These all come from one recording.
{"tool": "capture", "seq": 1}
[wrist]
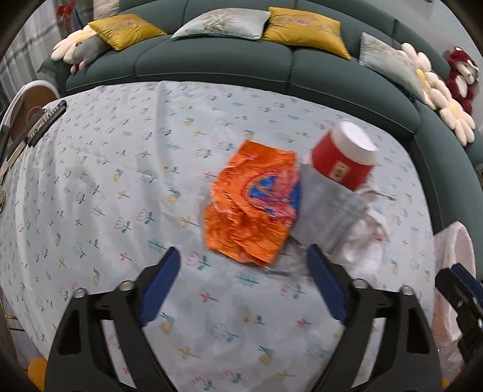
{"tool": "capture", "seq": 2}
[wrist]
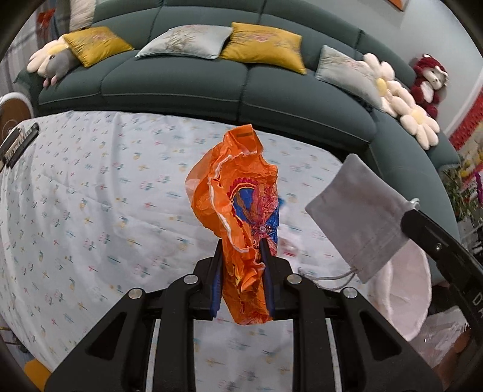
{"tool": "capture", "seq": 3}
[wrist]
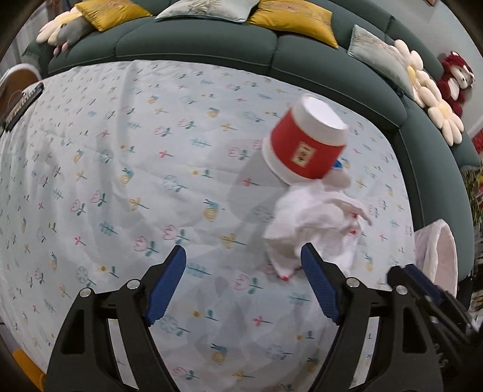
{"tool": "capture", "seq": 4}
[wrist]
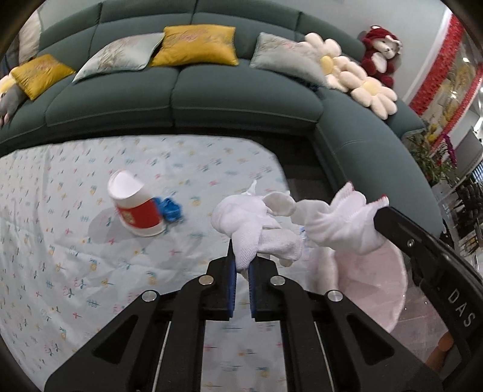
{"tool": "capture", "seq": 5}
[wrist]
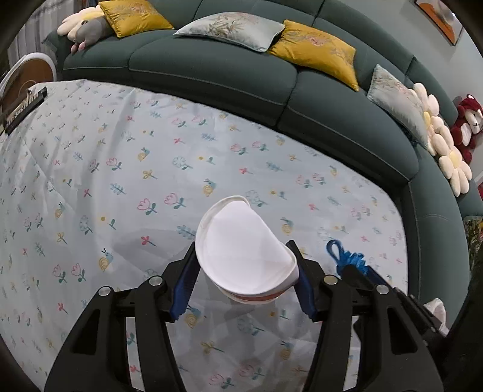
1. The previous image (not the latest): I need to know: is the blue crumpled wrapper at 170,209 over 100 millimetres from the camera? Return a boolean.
true
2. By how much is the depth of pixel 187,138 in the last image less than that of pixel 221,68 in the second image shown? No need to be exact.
434 millimetres
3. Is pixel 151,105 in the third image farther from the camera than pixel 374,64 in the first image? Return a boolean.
false
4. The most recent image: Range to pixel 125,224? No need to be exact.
160 millimetres
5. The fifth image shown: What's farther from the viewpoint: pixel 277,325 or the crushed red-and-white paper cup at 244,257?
pixel 277,325
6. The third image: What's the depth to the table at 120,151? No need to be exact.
179 millimetres
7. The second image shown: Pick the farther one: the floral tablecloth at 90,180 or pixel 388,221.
the floral tablecloth at 90,180
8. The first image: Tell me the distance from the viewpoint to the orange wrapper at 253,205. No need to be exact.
173 millimetres
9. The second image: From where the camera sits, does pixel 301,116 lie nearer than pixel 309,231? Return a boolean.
false
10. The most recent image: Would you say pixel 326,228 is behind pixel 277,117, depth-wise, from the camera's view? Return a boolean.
false
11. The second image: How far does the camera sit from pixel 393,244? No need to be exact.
98 millimetres
